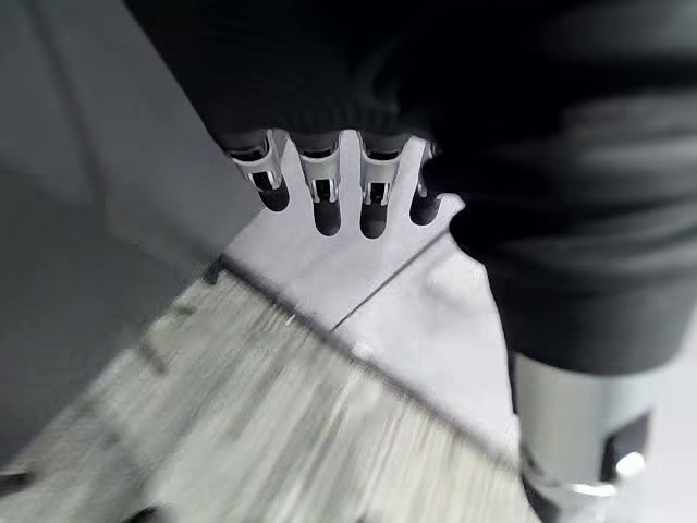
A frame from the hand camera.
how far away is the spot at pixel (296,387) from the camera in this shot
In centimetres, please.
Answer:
Approximately 64.5 centimetres.
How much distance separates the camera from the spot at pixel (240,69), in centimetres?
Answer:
About 6.7 centimetres from the camera.
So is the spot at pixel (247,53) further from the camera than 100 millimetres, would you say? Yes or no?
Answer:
no
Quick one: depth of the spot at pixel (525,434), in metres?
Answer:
Roughly 0.092 metres.
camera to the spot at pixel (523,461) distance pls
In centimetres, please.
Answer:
Approximately 9.9 centimetres.
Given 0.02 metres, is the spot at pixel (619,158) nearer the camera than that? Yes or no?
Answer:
no
